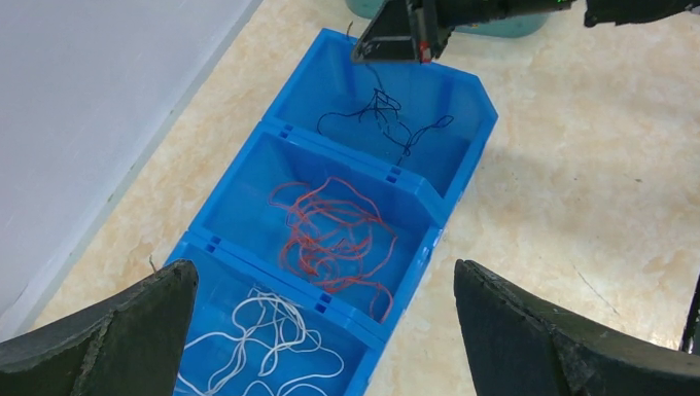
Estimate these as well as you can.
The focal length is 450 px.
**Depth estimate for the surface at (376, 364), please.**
about 45.3 cm

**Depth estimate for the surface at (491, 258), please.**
about 53.9 cm

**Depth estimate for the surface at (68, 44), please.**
about 51.6 cm

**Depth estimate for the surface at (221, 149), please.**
about 64.6 cm

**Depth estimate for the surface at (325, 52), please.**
about 57.5 cm

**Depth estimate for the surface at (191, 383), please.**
about 49.9 cm

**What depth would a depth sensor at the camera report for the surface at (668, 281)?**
about 51.0 cm

